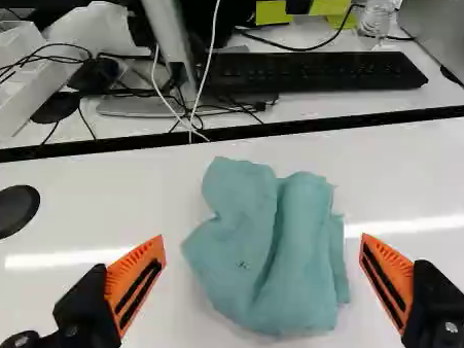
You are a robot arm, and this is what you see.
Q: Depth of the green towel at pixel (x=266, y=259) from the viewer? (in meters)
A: 0.289m
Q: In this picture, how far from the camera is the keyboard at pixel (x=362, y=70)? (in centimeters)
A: 48.8cm
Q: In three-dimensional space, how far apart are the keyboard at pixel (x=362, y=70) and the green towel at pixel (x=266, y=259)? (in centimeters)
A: 42.4cm
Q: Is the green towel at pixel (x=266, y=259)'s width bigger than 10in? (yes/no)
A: no
